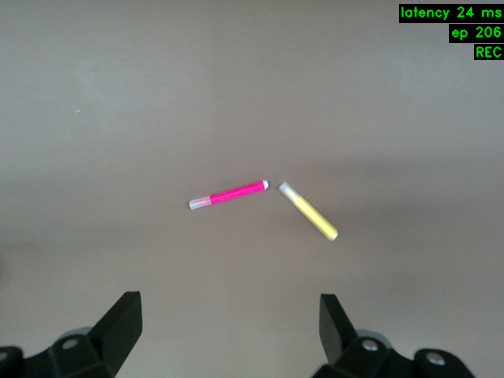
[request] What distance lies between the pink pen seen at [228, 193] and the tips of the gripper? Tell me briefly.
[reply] About 346 millimetres straight-line.
